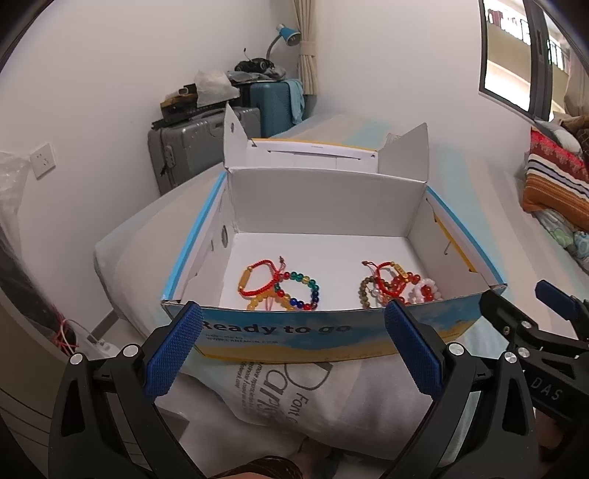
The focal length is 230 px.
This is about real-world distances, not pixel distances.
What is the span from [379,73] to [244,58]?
0.754 metres

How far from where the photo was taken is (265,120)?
942 mm

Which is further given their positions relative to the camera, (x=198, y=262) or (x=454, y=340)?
(x=454, y=340)

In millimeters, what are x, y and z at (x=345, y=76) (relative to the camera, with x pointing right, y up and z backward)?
(305, 966, -1037)

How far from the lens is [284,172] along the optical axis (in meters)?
0.324

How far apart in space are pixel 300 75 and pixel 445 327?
1316mm

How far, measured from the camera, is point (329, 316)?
15.5 centimetres

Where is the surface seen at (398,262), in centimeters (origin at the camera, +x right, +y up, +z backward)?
(17.8, -3.4, -35.1)

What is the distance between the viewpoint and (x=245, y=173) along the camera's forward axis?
321mm

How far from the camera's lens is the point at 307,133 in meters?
0.873

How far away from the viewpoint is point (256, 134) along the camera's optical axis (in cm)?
92.6

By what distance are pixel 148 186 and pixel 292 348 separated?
0.915 meters

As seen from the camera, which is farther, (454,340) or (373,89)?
(373,89)

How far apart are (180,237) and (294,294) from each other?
0.240 metres

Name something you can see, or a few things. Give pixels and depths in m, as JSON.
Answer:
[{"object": "box", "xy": [331, 332], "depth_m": 0.173}]

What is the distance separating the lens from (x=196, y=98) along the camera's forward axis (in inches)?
27.03

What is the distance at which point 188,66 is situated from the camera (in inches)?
27.00

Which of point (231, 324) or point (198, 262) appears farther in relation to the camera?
point (198, 262)
